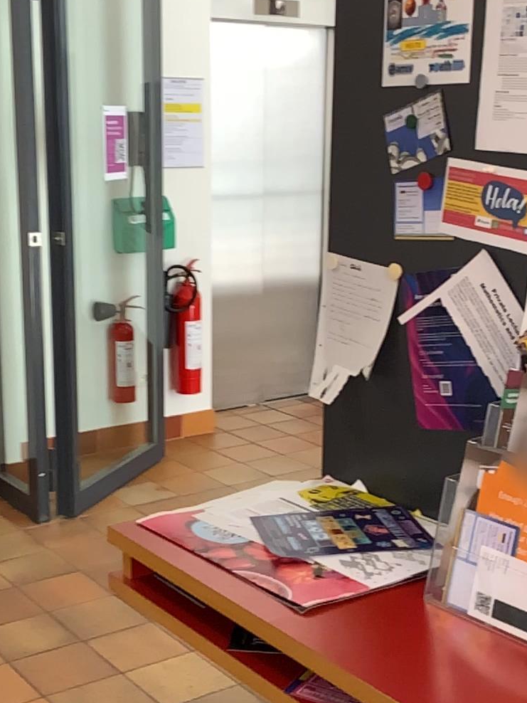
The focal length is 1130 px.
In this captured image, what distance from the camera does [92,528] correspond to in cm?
453

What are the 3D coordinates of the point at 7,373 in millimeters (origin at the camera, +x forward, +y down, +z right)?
(4892, 96, -1106)

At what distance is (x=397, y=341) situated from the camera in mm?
2097

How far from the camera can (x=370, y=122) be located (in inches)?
82.1

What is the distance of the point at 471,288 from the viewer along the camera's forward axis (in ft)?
6.29

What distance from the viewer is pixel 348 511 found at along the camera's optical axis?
2.07 meters

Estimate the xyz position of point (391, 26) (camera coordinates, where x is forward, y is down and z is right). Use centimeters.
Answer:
(201, -57, 23)

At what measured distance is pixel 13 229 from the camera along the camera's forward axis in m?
4.69

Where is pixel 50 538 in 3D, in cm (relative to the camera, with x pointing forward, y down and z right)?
(442, 73, -83)

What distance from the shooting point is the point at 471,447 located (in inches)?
73.5

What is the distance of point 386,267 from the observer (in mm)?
2120

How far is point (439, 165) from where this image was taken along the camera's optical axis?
6.47ft
